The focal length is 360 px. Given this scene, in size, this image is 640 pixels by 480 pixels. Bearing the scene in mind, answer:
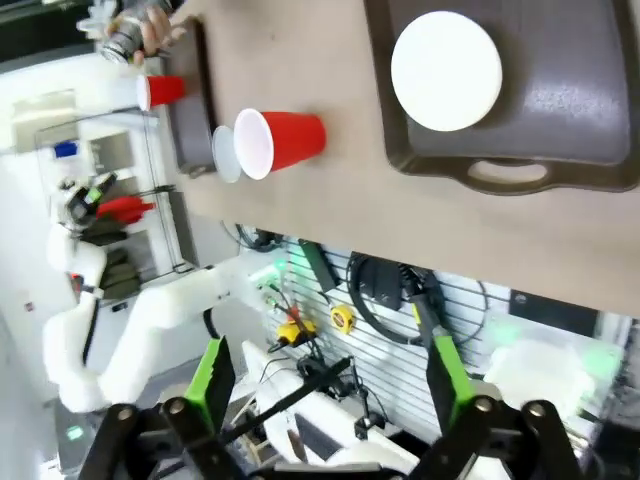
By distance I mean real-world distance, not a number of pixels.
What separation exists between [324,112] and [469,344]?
46.4 centimetres

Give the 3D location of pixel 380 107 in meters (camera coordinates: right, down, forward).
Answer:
(0.063, -0.159, 0.390)

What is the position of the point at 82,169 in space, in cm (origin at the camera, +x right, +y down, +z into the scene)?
(-248.8, -80.1, 309.4)

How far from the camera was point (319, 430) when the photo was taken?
40.22 inches

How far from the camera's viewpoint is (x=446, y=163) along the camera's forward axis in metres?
0.370

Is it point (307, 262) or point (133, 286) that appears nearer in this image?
point (307, 262)

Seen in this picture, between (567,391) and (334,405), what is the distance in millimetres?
671

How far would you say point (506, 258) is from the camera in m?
0.360

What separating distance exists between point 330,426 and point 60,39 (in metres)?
3.732

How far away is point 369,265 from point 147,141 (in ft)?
11.774

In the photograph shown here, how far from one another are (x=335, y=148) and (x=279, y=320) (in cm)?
67.9

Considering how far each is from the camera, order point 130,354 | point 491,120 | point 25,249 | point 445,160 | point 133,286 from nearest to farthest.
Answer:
point 491,120 < point 445,160 < point 130,354 < point 25,249 < point 133,286

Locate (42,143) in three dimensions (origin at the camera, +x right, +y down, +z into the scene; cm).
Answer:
(-278.1, -102.5, 270.3)

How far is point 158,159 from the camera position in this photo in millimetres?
3617

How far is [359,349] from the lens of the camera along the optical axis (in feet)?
2.857

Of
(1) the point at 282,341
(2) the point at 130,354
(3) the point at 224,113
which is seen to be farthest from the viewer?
(1) the point at 282,341

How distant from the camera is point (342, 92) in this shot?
463 mm

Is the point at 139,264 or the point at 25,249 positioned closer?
the point at 25,249

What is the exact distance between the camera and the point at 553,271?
31.9 cm

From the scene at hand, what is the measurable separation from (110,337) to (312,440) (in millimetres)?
3753

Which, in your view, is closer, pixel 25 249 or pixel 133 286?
pixel 25 249

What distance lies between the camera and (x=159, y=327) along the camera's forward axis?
0.823 meters

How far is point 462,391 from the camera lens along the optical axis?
0.098m
